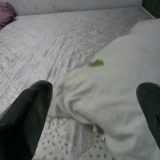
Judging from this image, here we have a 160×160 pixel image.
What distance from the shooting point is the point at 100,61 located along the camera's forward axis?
1.230 feet

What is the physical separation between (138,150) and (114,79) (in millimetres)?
152

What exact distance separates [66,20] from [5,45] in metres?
0.51

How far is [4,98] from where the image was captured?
1.674 ft

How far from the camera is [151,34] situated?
39.7 cm

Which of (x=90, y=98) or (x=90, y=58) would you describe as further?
(x=90, y=58)

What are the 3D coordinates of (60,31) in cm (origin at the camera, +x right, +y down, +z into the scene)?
(-13.8, -33.9, 95.8)

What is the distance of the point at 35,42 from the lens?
0.86 m

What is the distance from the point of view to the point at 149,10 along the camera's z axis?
102.6 centimetres

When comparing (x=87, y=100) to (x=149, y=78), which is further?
(x=87, y=100)

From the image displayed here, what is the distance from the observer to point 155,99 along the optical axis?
76 millimetres

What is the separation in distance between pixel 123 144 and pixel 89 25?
2.910ft

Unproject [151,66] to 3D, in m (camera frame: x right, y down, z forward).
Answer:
(0.166, -0.031, 0.307)

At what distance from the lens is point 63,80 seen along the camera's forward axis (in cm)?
39.4

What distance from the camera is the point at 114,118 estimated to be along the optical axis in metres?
0.28

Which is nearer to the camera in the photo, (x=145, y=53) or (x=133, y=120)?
(x=133, y=120)

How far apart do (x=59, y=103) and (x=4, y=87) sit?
30.1 cm
